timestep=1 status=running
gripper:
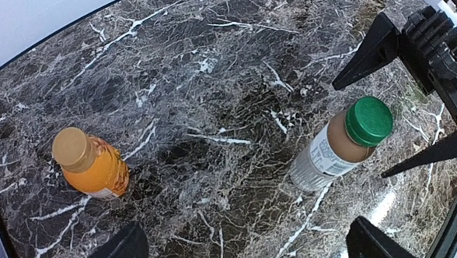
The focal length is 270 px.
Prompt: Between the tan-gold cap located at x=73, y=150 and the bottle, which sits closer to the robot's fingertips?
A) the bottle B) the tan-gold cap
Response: A

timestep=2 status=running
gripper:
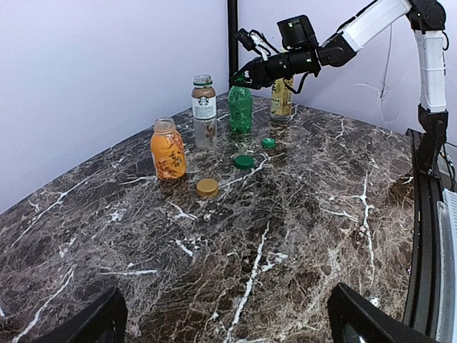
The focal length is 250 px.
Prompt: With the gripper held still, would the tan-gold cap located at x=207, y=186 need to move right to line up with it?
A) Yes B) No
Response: A

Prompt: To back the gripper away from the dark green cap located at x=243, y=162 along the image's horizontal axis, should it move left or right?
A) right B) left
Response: B

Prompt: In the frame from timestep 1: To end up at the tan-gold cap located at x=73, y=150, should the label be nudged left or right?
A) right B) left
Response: B

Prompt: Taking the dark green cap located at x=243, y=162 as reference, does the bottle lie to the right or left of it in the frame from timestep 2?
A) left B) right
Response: A

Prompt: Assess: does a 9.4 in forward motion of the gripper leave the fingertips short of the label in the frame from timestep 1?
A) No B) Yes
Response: A

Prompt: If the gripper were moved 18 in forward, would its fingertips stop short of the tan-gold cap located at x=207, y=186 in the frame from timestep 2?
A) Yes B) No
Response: B

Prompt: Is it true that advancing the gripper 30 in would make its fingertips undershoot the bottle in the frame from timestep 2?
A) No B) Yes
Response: A

